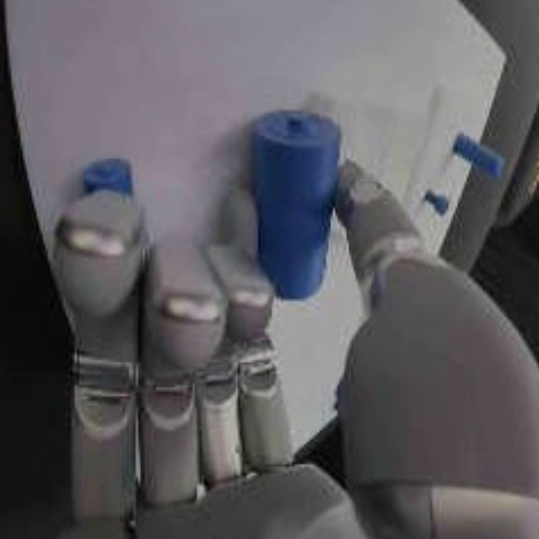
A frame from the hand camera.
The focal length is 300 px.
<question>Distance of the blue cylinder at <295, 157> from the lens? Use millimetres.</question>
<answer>99 millimetres</answer>
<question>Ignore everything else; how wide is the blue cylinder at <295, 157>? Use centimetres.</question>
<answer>2.8 centimetres</answer>
